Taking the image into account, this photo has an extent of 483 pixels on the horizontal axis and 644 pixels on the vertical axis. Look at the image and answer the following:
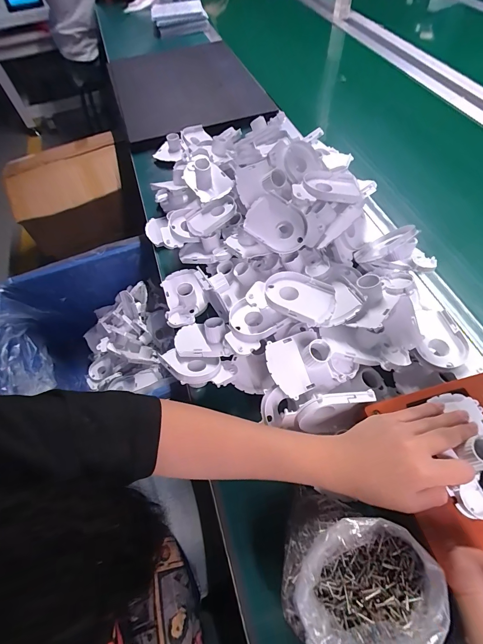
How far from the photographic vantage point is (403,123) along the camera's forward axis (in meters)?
1.378

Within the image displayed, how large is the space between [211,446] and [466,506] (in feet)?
0.763

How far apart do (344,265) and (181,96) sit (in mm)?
754

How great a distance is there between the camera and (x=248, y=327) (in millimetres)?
389

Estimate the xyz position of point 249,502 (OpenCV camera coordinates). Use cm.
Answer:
(0.9, 20.1, 33.8)

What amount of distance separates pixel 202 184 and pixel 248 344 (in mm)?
308

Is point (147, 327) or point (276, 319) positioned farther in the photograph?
point (147, 327)

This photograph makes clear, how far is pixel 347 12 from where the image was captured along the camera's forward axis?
97.6 cm

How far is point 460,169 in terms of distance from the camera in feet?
4.764

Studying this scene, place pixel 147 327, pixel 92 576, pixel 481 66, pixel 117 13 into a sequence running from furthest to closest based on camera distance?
pixel 481 66 → pixel 117 13 → pixel 147 327 → pixel 92 576

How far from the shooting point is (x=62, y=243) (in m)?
1.194

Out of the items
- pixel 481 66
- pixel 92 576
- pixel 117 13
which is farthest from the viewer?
pixel 481 66

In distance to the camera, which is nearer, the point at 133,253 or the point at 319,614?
the point at 319,614

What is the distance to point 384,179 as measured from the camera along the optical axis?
5.068 ft

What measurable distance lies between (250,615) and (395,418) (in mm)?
233

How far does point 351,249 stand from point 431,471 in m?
0.299

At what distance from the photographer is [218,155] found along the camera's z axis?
1.832 feet

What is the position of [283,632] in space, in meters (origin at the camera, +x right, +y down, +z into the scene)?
(0.039, 0.290, 0.285)

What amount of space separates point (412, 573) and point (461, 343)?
0.253 meters

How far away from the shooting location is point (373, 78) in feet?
3.936

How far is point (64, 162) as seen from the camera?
1072 millimetres

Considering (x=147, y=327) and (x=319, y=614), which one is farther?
(x=147, y=327)

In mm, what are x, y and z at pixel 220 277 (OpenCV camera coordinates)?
(-29, -64, 432)
